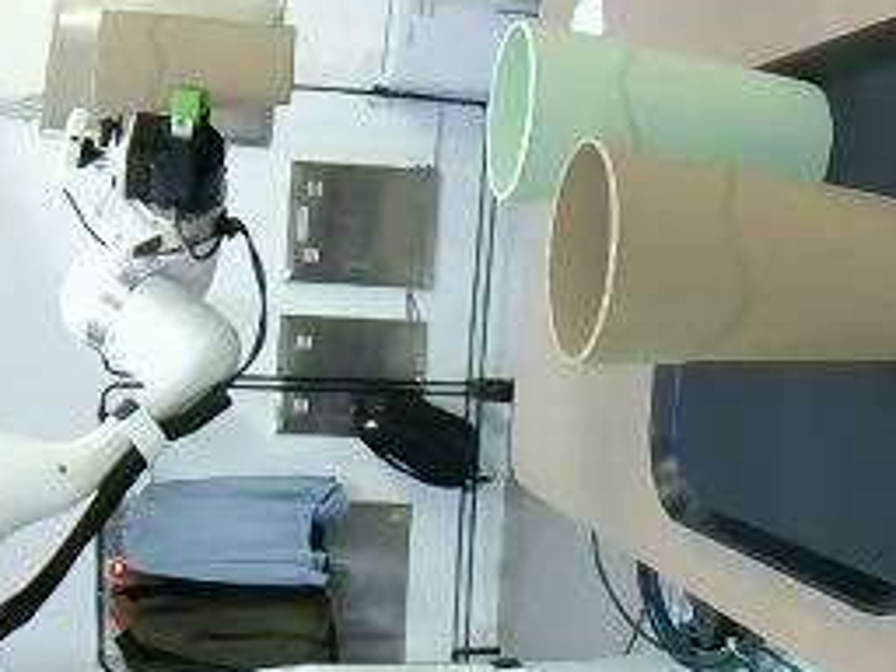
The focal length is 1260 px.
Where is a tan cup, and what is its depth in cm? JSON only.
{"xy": [680, 260], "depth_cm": 43.9}
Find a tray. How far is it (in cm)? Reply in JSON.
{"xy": [820, 470], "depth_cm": 61.7}
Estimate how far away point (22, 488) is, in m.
1.04
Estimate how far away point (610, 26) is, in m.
0.94
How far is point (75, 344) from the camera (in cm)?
390.5
